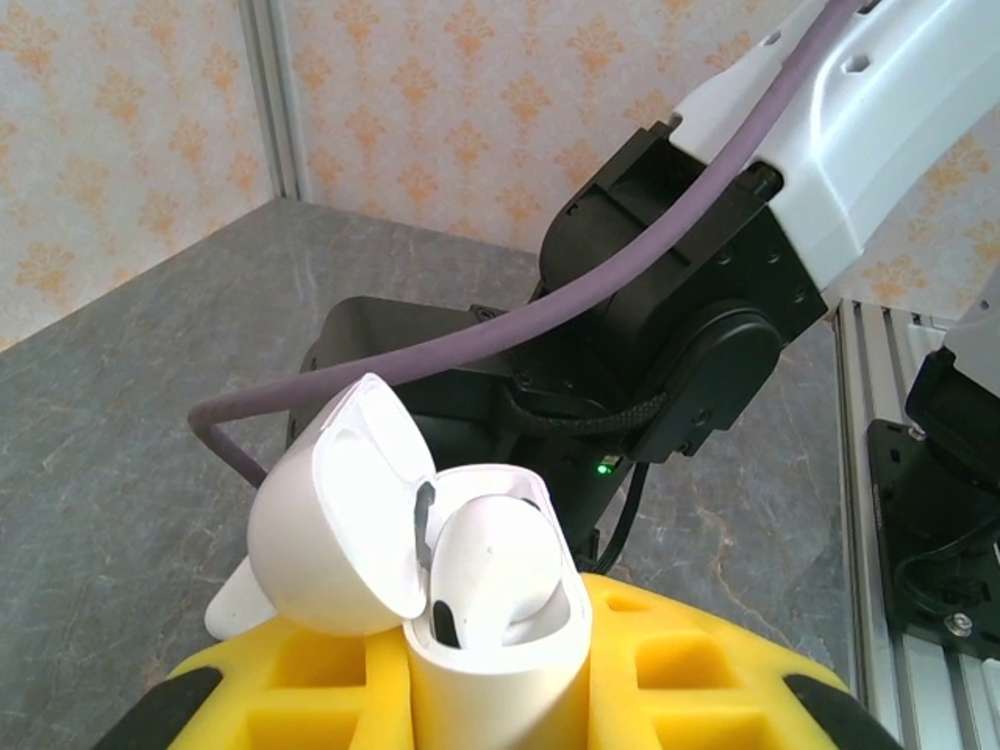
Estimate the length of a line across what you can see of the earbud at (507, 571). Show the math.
True size ≈ 1.4 cm
Opposite edges: (430, 571), (560, 571)
Size in the image = 560 - 430 = 130 px
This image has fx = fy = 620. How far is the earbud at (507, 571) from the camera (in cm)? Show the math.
Depth = focal length × true size / size in the image = 620 × 1.4 / 130 = 6.7 cm
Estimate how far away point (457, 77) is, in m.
0.701
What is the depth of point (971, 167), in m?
0.566
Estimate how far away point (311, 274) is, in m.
0.671
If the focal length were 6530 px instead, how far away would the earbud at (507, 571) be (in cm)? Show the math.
Depth = focal length × true size / size in the image = 6530 × 1.4 / 130 = 70.3 cm
